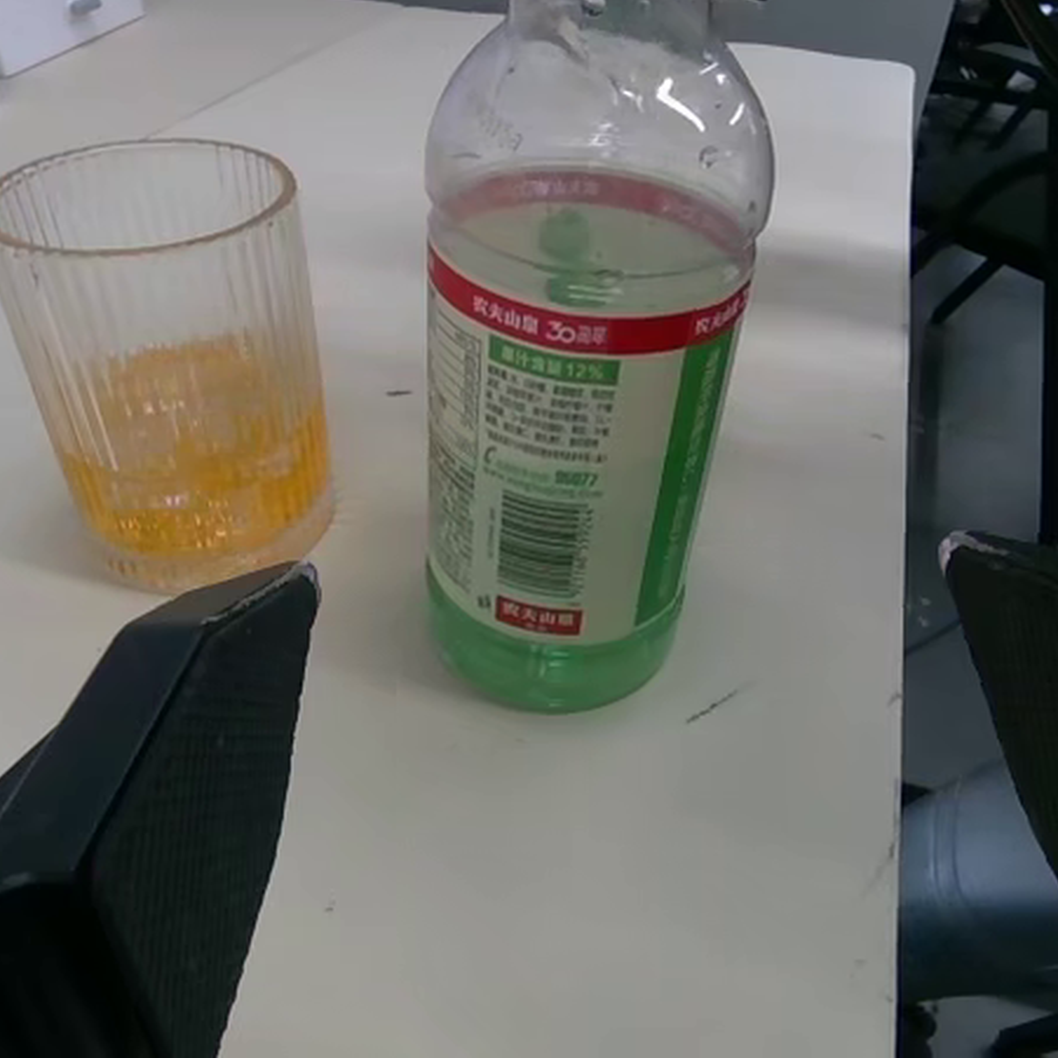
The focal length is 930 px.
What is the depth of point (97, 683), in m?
0.070
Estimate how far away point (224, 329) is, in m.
0.206
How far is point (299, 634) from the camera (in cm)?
9.4
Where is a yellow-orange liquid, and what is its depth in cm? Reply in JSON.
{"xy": [198, 435], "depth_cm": 21.9}
